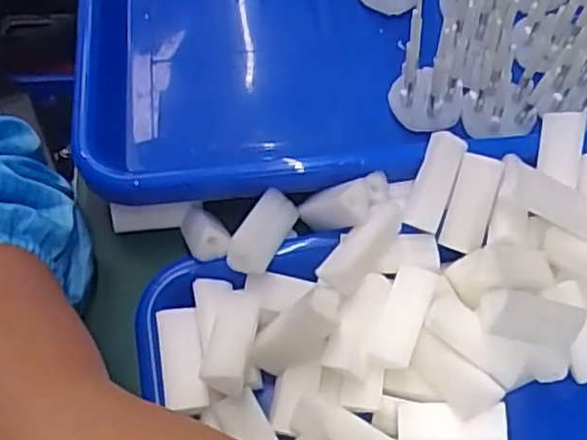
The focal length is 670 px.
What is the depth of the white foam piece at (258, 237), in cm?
31.3
